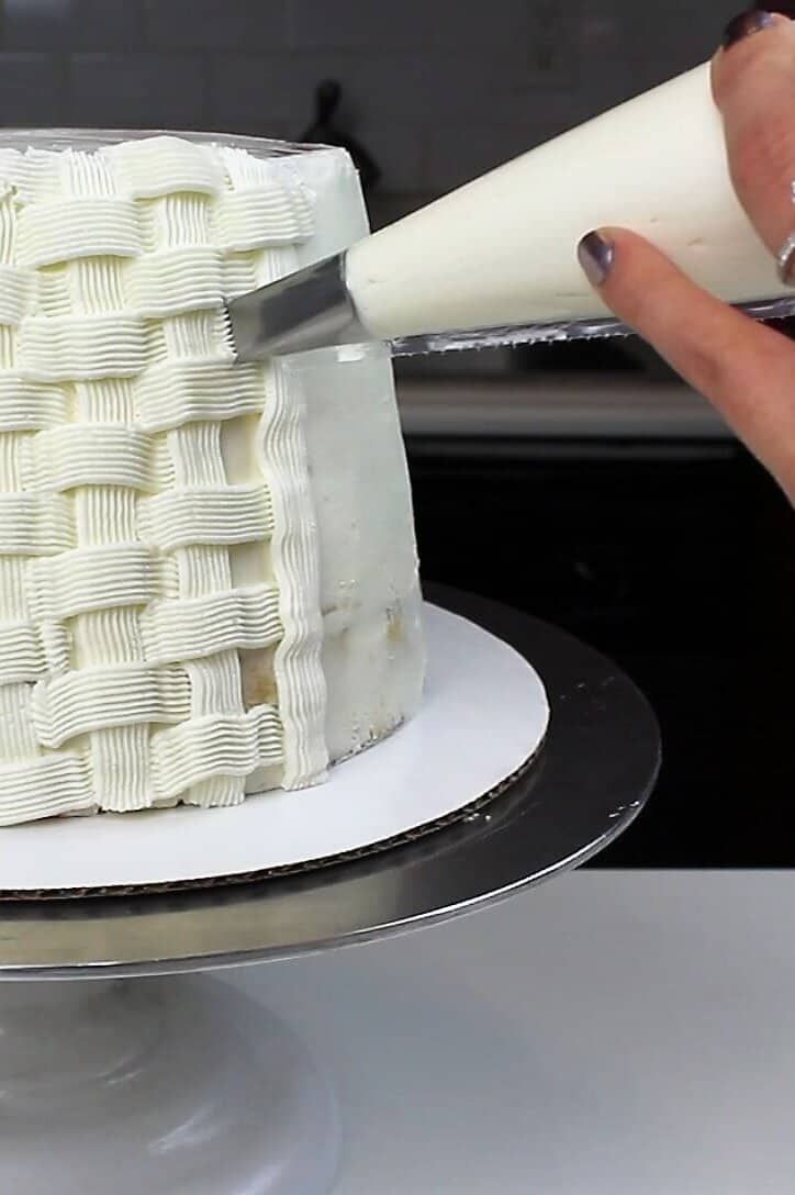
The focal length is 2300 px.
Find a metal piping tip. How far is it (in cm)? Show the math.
Location: (297, 314)
Endpoints: (232, 334), (350, 298)
Apparent span = sqrt((350 - 232)**2 + (334 - 298)**2) = 123 px
True span ~ 3.9 cm
Depth = focal length * true span / apparent span = 2300 * 3.9 / 123 = 72.9 cm
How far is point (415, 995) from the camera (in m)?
0.893
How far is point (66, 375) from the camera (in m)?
0.724
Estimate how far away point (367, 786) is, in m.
0.764
